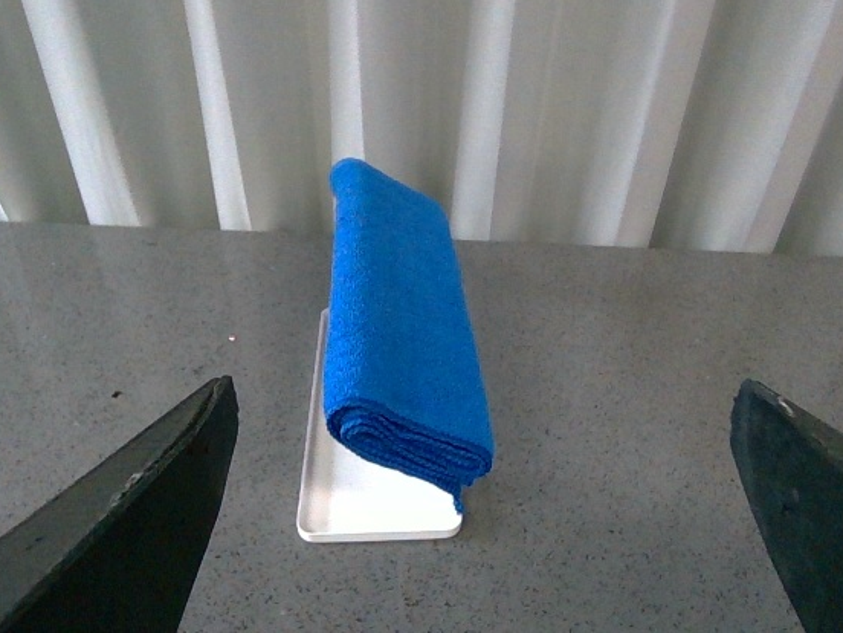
What forward distance along the gripper's pointing direction separates the fingertips from the towel at (400, 320)? Give it in millimetres. Tell me briefly.
The towel at (400, 320): 221 mm.
Horizontal alignment with the towel at (400, 320) requires moving which way, left or right? Tell me briefly.
For the towel at (400, 320), it's left.
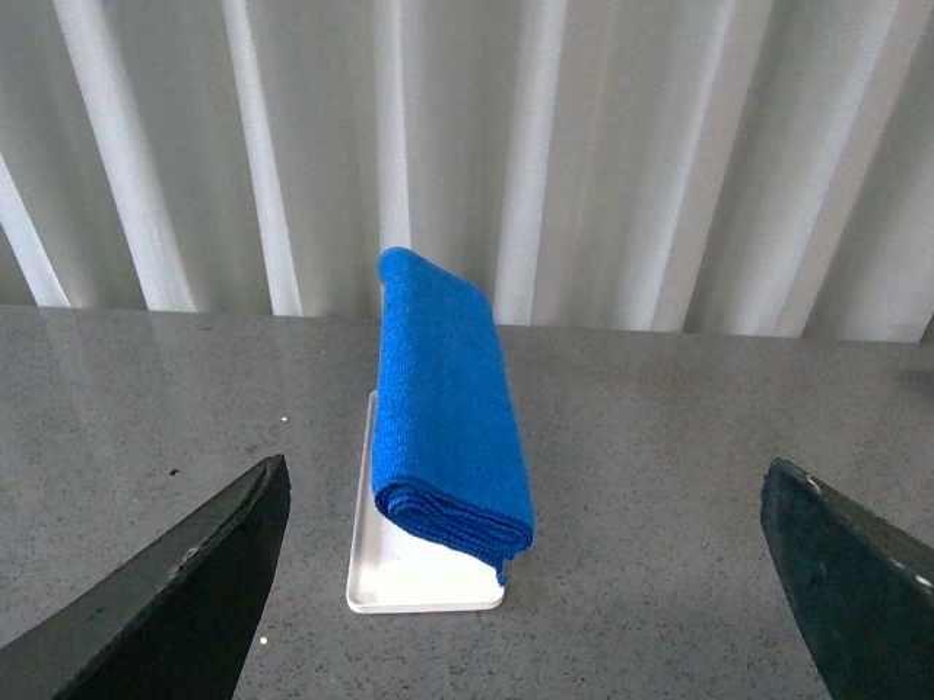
What forward distance along the gripper's pointing direction separates the fingertips from the white tray at (422, 562)? Give it in millimetres. Tell me briefly.
The white tray at (422, 562): 217 mm.
Horizontal alignment with the white tray at (422, 562) requires moving which way, left or right? Tell me briefly.
For the white tray at (422, 562), it's left.
